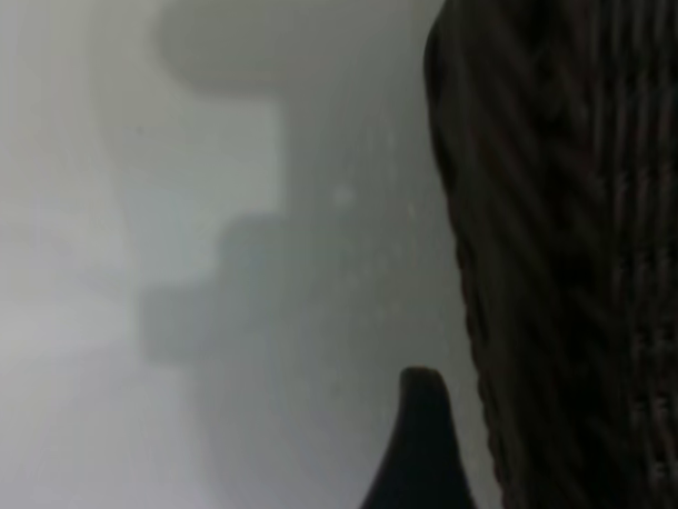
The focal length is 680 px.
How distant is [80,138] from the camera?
0.21 metres

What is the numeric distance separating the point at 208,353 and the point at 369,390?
0.05 metres

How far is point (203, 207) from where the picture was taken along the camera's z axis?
0.706ft

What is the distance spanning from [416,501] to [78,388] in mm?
168

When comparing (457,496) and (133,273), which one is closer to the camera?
(457,496)

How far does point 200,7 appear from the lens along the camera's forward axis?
20.8 centimetres

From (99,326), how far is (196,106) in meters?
0.08

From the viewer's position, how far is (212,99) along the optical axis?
0.21m

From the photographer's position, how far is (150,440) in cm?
22.5

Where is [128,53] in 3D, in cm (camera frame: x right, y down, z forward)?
(-6.4, -6.1, 20.9)

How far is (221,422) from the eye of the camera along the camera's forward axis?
225mm

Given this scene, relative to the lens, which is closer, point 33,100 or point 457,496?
point 457,496

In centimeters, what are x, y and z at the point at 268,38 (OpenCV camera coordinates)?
(-2.2, -6.6, 21.0)

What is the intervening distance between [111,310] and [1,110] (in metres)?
0.07

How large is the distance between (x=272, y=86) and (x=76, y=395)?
11.7 centimetres

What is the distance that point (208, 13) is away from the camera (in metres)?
0.21

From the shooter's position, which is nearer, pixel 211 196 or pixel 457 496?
pixel 457 496

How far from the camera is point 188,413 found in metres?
0.22

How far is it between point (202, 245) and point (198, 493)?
0.276 feet

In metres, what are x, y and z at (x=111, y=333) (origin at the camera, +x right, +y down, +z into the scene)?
(-0.073, 0.026, 0.220)

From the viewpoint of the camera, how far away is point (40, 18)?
0.678 feet
